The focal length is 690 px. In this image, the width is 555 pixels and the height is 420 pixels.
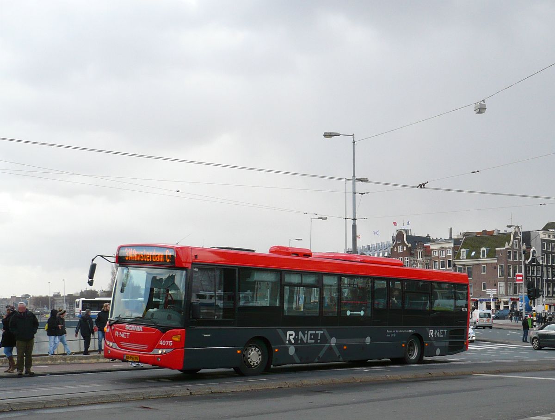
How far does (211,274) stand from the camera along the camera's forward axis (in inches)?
624

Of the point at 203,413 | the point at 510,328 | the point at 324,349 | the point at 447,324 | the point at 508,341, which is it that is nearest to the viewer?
the point at 203,413

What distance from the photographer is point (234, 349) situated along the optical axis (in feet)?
52.9

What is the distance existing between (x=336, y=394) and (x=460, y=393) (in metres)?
2.56

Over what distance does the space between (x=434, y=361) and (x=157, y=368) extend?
9.77 meters

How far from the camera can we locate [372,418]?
10.3 m

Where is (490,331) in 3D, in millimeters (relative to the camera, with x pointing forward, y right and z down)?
(61406, 18870, 10800)

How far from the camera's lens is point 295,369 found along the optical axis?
62.7 ft

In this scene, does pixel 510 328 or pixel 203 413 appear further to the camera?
pixel 510 328

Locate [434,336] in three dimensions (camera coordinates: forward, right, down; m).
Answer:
(22.34, 5.06, 4.09)

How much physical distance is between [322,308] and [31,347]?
7394mm

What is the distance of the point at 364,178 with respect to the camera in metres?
33.9

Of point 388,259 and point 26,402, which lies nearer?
point 26,402

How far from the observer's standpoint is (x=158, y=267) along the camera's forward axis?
15414mm

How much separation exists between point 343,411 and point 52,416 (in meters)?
4.42

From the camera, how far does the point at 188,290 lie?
50.1 feet

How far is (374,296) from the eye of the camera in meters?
20.1

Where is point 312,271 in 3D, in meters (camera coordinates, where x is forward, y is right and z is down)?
(18.34, 0.94, 1.62)

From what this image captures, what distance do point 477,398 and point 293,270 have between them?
622 cm

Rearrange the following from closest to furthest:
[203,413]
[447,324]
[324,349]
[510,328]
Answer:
[203,413] < [324,349] < [447,324] < [510,328]

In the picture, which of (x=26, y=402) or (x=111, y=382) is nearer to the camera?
(x=26, y=402)

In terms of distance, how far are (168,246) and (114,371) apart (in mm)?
4756

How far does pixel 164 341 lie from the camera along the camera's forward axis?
584 inches
